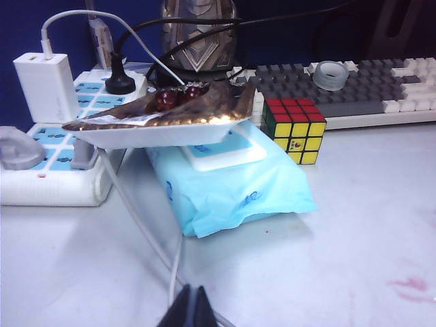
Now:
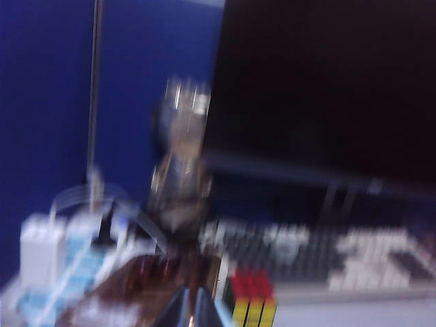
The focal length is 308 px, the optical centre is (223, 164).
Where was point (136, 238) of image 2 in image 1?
[156, 83]
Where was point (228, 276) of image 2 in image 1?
[266, 100]
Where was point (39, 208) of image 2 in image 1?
[36, 44]
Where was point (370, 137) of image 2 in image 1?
out of view
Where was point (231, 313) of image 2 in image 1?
[272, 136]
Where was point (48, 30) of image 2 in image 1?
out of view
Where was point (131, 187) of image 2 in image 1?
[142, 33]
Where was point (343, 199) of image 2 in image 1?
[402, 16]
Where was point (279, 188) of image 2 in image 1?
[320, 16]
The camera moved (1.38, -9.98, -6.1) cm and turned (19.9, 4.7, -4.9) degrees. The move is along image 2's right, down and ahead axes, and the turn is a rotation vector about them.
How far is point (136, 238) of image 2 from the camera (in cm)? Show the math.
In image 1: (156, 83)
Lens distortion: small
Without the rotation = (156, 83) rotated by (-19.9, -4.7, 4.9) degrees = (134, 185)
Shift in y = 185 - 238 = -53 px
Pixels from centre = 185 - 164 = 21 px
Depth = (focal length * move down - pixels from centre * move ahead) / shift = (308 * (-9.98) - 21 * (-6.1)) / (-53) = (-3073.84 - (-128.1)) / (-53) = -2945.74 / (-53) = 55.6 cm
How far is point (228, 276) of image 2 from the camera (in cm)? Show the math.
In image 1: (266, 100)
Lens distortion: small
Without the rotation = (266, 100) rotated by (-19.9, -4.7, 4.9) degrees = (241, 211)
Shift in y = 211 - 276 = -65 px
Pixels from centre = 211 - 164 = 47 px
Depth = (focal length * move down - pixels from centre * move ahead) / shift = (308 * (-9.98) - 47 * (-6.1)) / (-65) = (-3073.84 - (-286.7)) / (-65) = -2787.14 / (-65) = 42.9 cm
